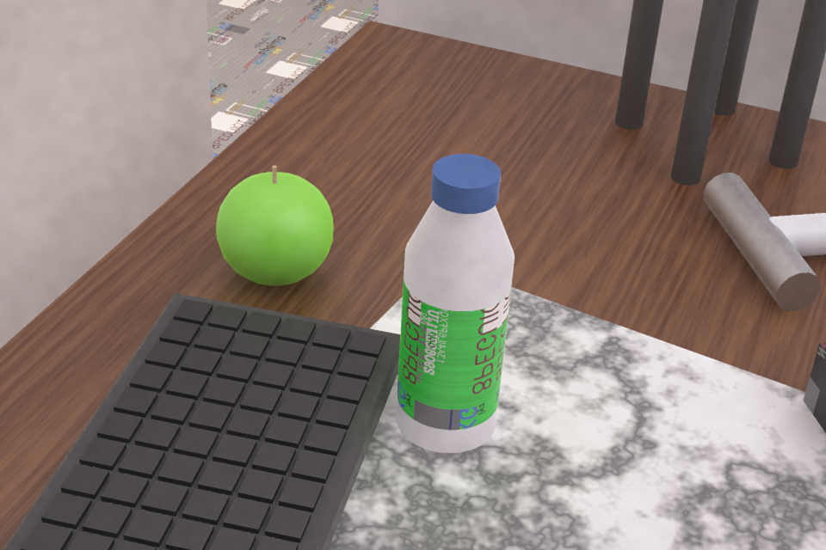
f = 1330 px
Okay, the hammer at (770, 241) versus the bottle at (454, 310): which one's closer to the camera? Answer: the bottle
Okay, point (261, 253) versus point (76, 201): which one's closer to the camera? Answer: point (261, 253)
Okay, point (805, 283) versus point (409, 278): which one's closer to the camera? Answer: point (409, 278)
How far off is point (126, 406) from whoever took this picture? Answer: 637 millimeters
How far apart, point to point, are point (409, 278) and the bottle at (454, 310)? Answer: 26 millimeters
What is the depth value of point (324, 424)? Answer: 637 millimeters
